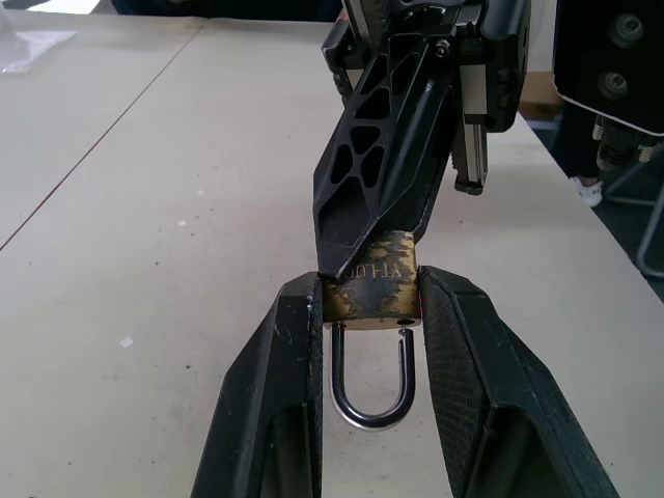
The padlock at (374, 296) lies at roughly 9 cm from the camera.
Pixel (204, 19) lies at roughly 64 cm from the camera.
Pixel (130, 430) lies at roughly 17 cm from the camera.
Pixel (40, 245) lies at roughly 25 cm from the camera.
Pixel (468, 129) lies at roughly 13 cm from the camera.
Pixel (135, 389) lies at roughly 18 cm from the camera.
